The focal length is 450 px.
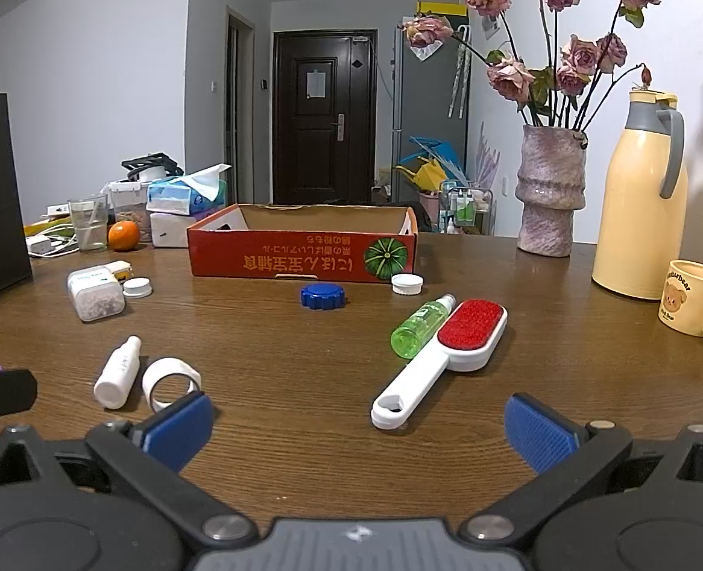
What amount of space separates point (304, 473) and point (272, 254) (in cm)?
39.1

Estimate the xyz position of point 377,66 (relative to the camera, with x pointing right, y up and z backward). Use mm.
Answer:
(285, 2473, -4627)

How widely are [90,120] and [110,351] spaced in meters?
3.214

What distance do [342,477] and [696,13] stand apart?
914 mm

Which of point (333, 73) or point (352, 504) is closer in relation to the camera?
point (352, 504)

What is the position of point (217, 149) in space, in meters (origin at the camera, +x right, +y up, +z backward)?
(-1.130, 1.144, -3.556)

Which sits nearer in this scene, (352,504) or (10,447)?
(10,447)

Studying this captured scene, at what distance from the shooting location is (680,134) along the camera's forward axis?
0.455 meters

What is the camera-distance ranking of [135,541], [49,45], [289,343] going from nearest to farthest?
[135,541]
[289,343]
[49,45]

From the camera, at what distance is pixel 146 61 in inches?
104.73

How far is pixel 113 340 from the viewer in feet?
1.439

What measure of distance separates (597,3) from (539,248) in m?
0.795

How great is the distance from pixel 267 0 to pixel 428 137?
282.0 cm

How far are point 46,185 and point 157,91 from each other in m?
1.259

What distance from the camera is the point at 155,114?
110.03 inches

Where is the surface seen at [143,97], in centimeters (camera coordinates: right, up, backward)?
(-148.2, 133.7, -274.8)

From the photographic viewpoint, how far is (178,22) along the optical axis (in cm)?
257.3

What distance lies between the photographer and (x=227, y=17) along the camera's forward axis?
3332mm

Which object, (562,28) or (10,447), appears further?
(562,28)

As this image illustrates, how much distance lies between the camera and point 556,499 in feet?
0.200

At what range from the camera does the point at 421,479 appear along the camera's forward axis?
268 millimetres

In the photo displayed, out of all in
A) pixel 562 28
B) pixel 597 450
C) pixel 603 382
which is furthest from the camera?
pixel 562 28

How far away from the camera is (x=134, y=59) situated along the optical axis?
2.654 m
